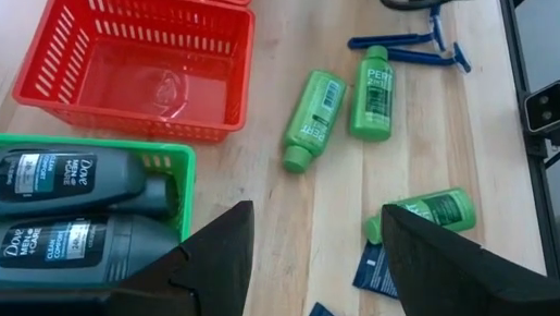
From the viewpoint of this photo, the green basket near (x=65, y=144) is 220 millimeters away.
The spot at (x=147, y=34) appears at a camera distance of 313 millimeters.
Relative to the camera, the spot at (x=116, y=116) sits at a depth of 239 millimeters.
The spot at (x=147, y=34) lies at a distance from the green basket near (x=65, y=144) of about 138 millimeters.
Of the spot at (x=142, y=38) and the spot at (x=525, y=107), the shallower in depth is the spot at (x=142, y=38).
